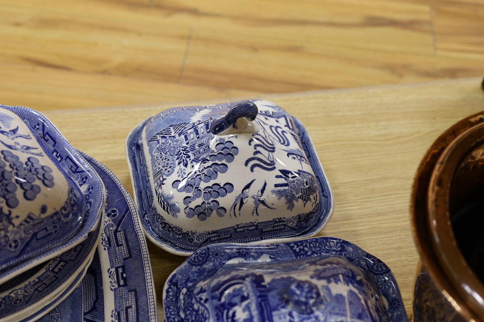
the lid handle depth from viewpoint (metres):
0.695
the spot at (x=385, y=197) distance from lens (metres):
0.805
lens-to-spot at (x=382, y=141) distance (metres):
0.862
